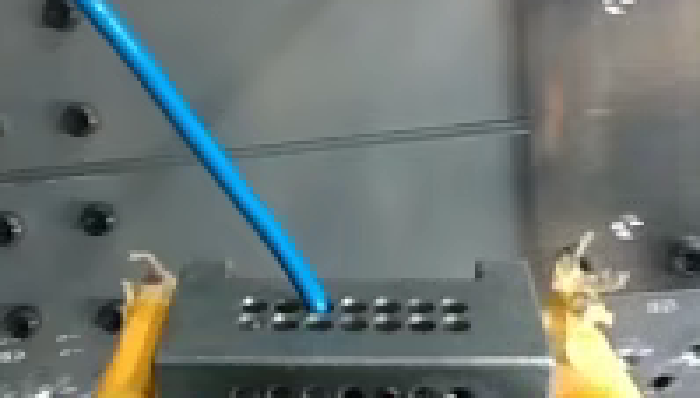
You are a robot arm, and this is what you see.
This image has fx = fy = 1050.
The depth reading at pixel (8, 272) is 32.8 cm.
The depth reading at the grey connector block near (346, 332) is 11.6 cm.
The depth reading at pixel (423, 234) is 30.6 cm.
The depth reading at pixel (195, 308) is 12.2 cm.
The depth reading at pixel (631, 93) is 28.4 cm.
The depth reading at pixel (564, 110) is 28.8 cm.
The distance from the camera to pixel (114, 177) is 31.7 cm.
